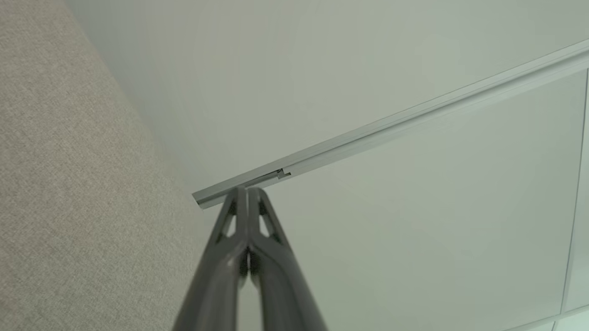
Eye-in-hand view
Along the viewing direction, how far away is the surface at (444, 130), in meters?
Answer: 0.831 m.
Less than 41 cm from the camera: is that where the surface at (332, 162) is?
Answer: No.
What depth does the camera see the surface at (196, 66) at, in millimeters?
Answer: 634 mm.
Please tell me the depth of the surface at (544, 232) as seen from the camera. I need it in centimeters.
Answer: 105.9 cm.
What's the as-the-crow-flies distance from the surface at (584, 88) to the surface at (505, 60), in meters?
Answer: 0.261 m.
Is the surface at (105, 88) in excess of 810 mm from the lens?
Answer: No.
